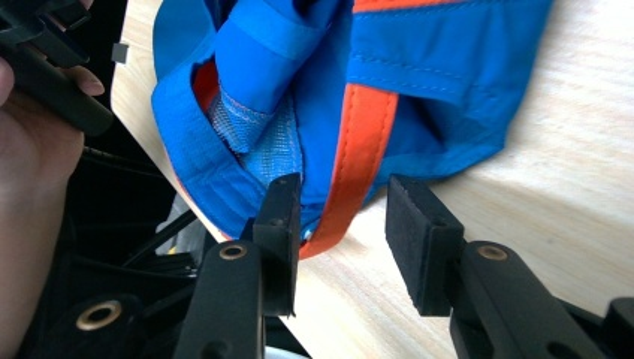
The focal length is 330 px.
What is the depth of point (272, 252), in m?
0.073
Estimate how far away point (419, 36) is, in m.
0.083
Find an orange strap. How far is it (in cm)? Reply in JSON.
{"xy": [368, 112], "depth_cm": 9.1}
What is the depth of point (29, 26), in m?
0.137
